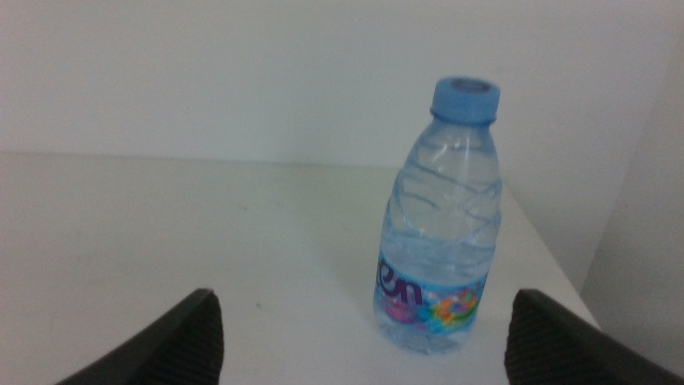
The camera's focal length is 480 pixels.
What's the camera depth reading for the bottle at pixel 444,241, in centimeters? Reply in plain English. Looking through the camera, the bottle at pixel 444,241 is about 25.5 cm away.
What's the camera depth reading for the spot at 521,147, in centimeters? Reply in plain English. Looking through the camera, the spot at 521,147 is about 51.3 cm away.
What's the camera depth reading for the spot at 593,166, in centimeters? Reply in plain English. Looking through the camera, the spot at 593,166 is about 52.1 cm away.
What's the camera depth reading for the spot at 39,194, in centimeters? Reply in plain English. Looking through the camera, the spot at 39,194 is about 43.2 cm away.
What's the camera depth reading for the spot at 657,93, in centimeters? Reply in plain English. Looking through the camera, the spot at 657,93 is about 48.7 cm away.
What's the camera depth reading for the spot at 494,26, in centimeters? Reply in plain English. Looking through the camera, the spot at 494,26 is about 45.9 cm away.
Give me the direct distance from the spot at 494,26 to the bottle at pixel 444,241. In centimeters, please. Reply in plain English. The bottle at pixel 444,241 lies at a distance from the spot at 494,26 of about 28.8 cm.
